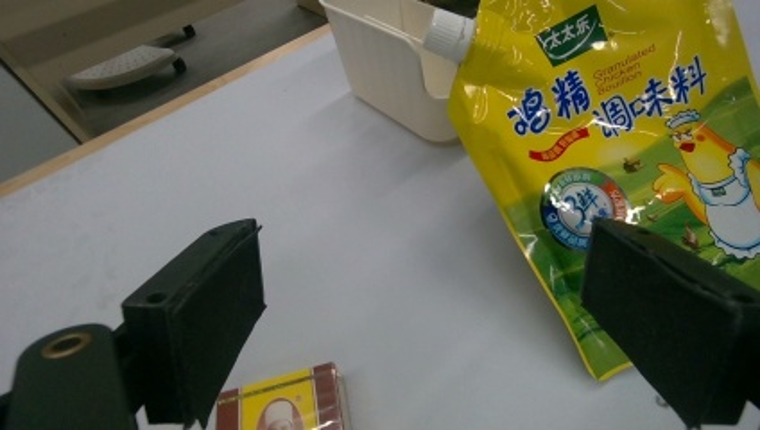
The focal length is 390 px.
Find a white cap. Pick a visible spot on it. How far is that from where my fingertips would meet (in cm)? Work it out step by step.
Where the fingertips would meet: at (416, 237), depth: about 11.2 cm
White cap: at (452, 27), depth: about 18.3 cm
Forward = object depth - fingertip depth = 18.3 - 11.2 = 7.1 cm
Right of the fingertips: about 2.4 cm
Down from the fingertips: about -9.5 cm
Straight-line distance = sqrt(forward^2 + right^2 + down^2) = sqrt(7.1^2 + 2.4^2 + (-9.5)^2) = 12.1 cm
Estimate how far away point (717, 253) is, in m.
0.179
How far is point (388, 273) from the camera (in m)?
0.245
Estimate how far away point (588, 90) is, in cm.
19.3
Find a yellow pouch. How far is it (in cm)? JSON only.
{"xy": [604, 111], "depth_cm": 19.3}
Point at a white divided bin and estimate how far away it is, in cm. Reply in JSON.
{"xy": [400, 76], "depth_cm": 27.9}
